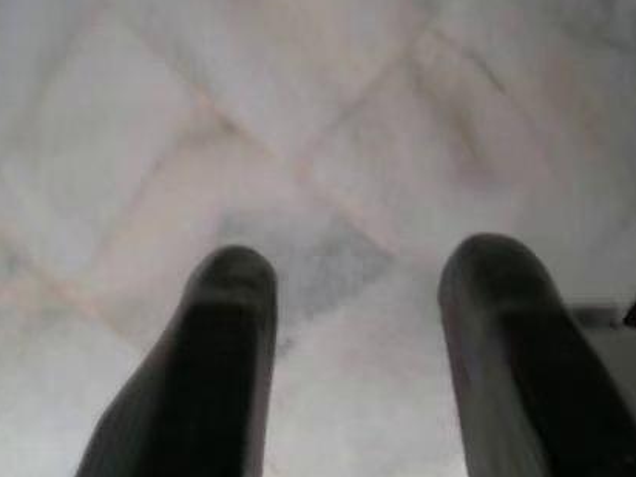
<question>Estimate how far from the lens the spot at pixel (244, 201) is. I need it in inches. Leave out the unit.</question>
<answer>25.5</answer>
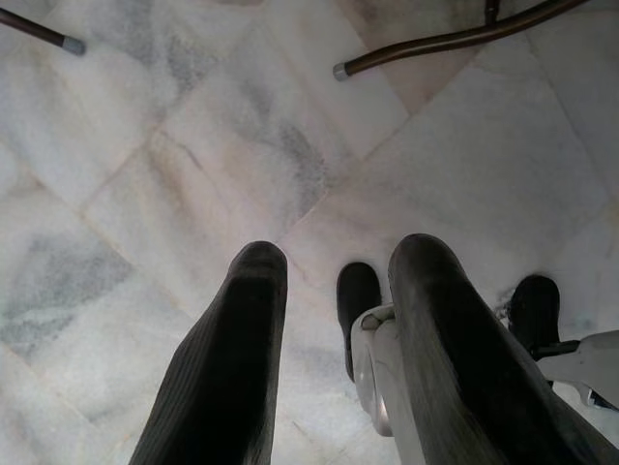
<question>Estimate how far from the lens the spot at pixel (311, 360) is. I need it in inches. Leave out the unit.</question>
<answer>25.2</answer>
